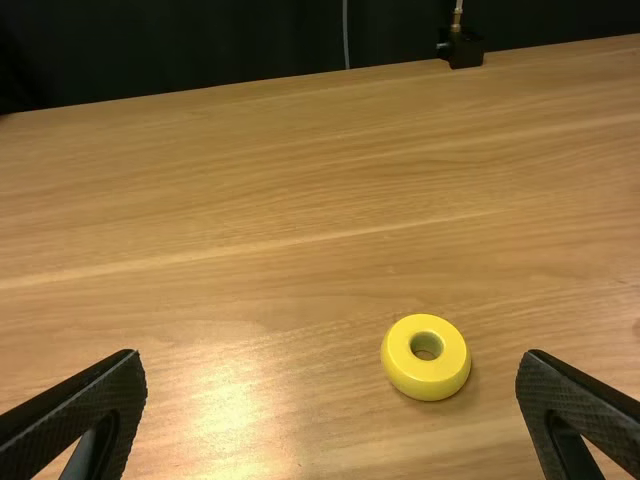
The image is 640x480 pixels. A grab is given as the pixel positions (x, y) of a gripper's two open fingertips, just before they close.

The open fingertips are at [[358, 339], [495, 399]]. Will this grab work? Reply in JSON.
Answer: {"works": true}

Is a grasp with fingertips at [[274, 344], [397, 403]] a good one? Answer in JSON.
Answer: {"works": false, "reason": "finger_hits_object"}

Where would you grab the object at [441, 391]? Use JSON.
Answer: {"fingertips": [[364, 349], [487, 381]]}

